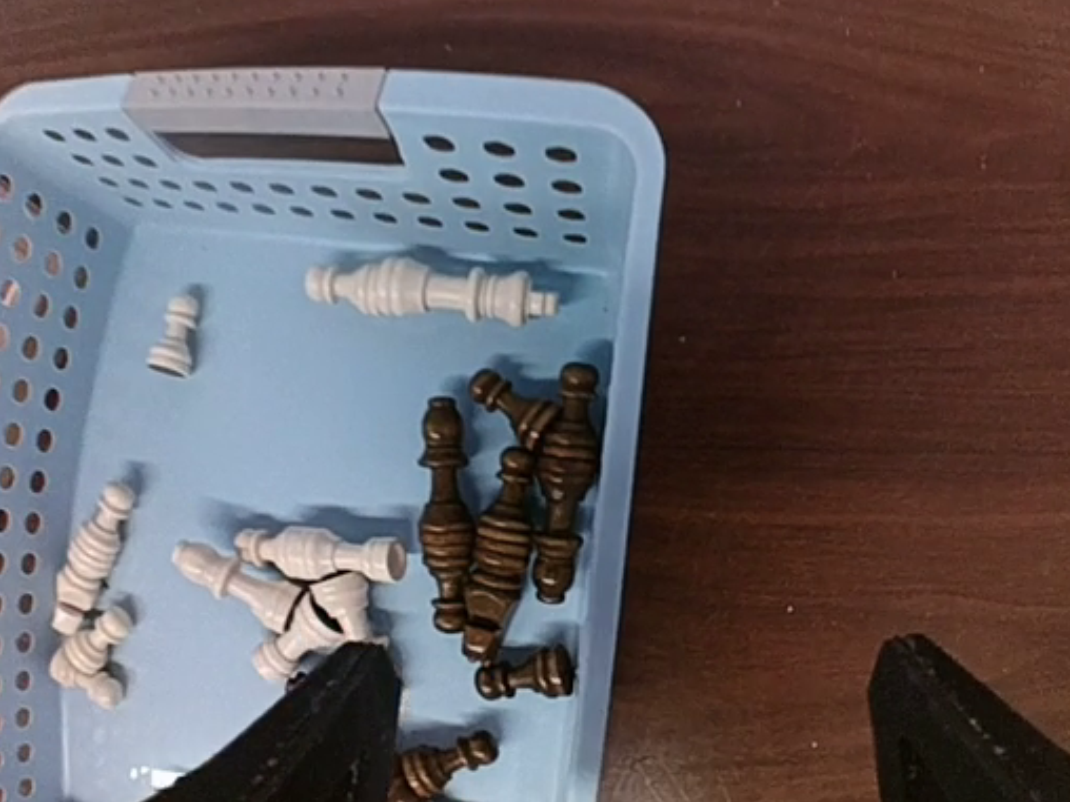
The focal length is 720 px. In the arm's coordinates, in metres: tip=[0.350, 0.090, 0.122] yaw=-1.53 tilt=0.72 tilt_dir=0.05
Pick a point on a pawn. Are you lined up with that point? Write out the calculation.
Pawn: at (531, 415)
Where the gripper would land if it went straight down: (640, 604)
Offset right in the picture ≈ -0.029 m
Offset up in the picture ≈ 0.055 m
Picture right, in the arm's axes = (cos(yaw), sin(yaw)) = (cos(-1.53), sin(-1.53)) = (0.041, -0.999)
Picture up, in the arm's axes = (-sin(yaw), cos(yaw)) = (0.999, 0.041)
Move = offset right · picture right + offset up · picture up = -0.029 · (0.041, -0.999) + 0.055 · (0.999, 0.041) = (0.054, 0.031) m
Target = tip + move = (0.350, 0.090) + (0.054, 0.031) = (0.404, 0.121) m
Length of the move = √(0.054² + 0.031²) = 0.062 m
Lined up (within 0.02 m)? 0.062 ≥ 0.02, so no
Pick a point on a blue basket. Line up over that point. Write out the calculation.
Blue basket: at (87, 219)
Where the gripper would land if it went straight down: (640, 604)
Offset right in the picture ≈ -0.201 m
Offset up in the picture ≈ 0.122 m
Picture right, in the arm's axes = (cos(yaw), sin(yaw)) = (cos(-1.53), sin(-1.53)) = (0.041, -0.999)
Picture up, in the arm's axes = (-sin(yaw), cos(yaw)) = (0.999, 0.041)
Move = offset right · picture right + offset up · picture up = -0.201 · (0.041, -0.999) + 0.122 · (0.999, 0.041) = (0.114, 0.206) m
Target = tip + move = (0.350, 0.090) + (0.114, 0.206) = (0.464, 0.296) m
Length of the move = √(0.114² + 0.206²) = 0.235 m
Lined up already (within 0.02 m)? 0.235 ≥ 0.02, so no
